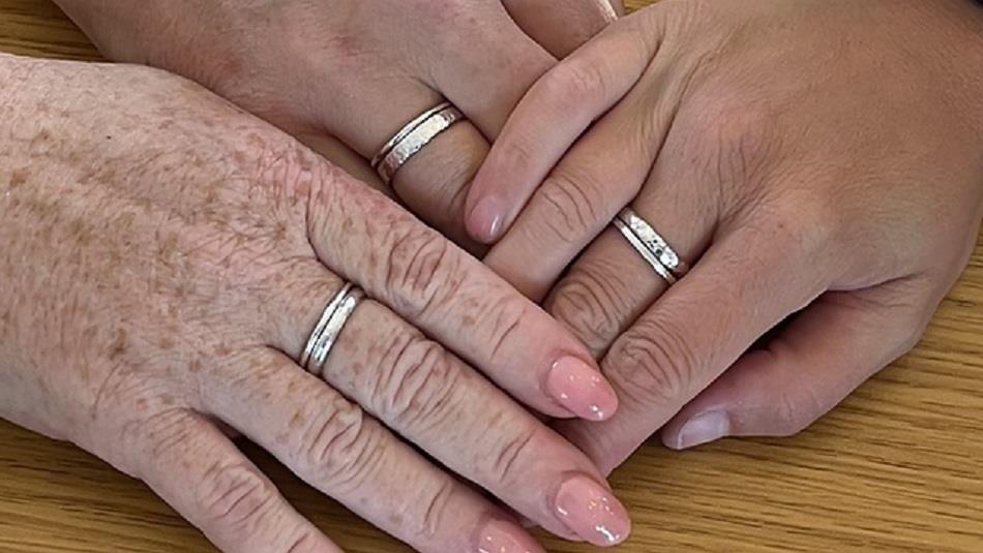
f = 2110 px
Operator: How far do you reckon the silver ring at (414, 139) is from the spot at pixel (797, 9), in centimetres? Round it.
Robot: Close to 8 cm.
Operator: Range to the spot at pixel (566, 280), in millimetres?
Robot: The depth is 400 mm.
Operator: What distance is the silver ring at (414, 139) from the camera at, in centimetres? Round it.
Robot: It's about 42 cm away.
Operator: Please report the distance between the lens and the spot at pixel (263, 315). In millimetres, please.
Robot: Around 381 mm.
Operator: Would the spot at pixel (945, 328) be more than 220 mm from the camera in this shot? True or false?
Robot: True.
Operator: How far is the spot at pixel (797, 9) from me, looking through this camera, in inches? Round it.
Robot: It's about 16 in away.
